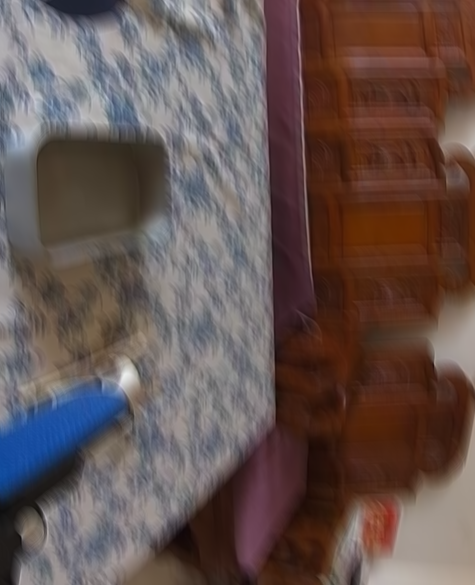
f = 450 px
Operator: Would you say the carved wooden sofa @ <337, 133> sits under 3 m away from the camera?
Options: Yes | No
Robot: Yes
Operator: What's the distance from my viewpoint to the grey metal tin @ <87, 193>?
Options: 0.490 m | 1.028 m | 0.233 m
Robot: 0.490 m
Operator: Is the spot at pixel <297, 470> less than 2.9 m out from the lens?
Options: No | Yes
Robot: Yes
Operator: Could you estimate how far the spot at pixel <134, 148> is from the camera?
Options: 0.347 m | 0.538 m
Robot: 0.538 m
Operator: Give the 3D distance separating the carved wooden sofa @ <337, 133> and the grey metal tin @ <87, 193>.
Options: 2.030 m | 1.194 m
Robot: 1.194 m
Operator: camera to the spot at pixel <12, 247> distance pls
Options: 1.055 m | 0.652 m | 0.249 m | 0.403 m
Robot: 0.403 m
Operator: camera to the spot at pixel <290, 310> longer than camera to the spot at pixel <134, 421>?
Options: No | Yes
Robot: Yes
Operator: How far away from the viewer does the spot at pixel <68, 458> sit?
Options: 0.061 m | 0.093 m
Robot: 0.093 m
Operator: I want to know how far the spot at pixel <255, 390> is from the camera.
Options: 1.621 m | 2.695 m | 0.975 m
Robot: 0.975 m
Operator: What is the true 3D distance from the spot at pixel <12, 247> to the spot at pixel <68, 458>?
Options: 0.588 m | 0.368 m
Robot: 0.368 m
